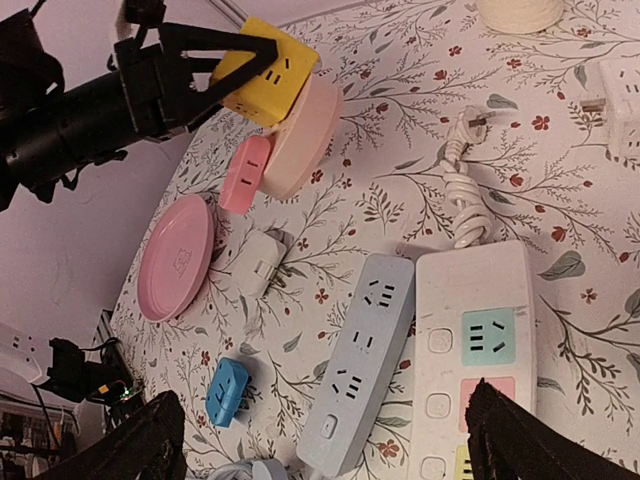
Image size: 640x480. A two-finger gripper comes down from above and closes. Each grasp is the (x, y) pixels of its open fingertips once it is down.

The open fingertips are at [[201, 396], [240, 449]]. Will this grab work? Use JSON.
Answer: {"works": false, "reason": "slips"}

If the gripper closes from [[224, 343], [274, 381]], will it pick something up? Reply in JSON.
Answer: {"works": false, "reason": "slips"}

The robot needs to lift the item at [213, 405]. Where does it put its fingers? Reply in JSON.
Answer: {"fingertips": [[219, 354], [265, 400]]}

